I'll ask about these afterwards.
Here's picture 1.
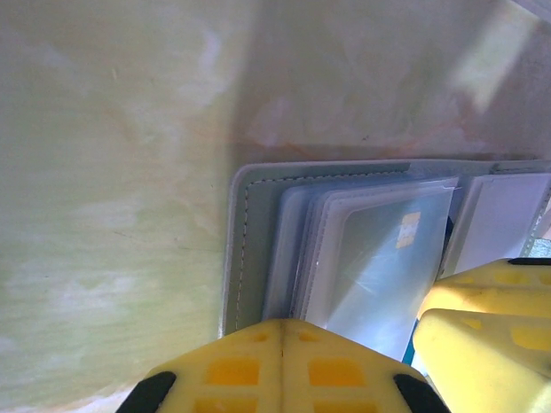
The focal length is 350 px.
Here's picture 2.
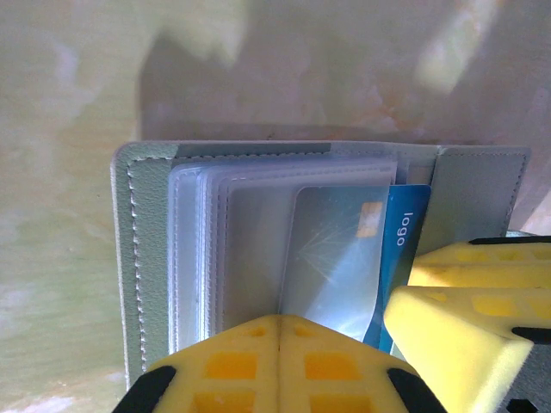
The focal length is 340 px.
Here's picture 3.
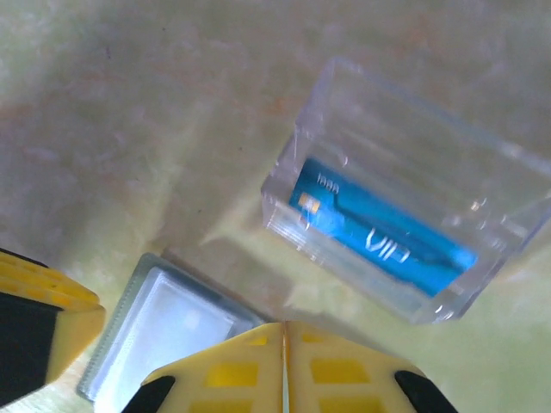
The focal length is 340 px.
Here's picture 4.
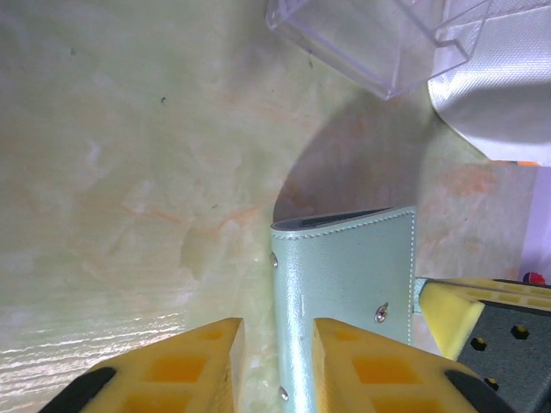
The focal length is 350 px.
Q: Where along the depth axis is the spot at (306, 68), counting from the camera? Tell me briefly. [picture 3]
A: Around 0.207 meters.
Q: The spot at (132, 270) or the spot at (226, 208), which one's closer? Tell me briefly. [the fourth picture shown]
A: The spot at (132, 270) sits closer.
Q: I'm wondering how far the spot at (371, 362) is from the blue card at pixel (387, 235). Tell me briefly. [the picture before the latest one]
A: About 0.096 meters, straight-line.
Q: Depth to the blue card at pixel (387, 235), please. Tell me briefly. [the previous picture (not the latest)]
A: About 0.156 meters from the camera.
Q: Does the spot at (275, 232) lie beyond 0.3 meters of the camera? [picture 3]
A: No.
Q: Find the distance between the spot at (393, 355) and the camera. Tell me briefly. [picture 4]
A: I'd say 0.070 meters.
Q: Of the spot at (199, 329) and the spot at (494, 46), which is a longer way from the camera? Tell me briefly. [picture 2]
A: The spot at (494, 46) sits farther back.
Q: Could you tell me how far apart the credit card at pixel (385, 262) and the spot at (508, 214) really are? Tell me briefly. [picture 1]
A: Around 0.076 meters, point to point.
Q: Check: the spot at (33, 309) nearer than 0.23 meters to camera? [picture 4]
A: Yes.
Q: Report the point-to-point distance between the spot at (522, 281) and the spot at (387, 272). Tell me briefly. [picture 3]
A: 0.074 meters
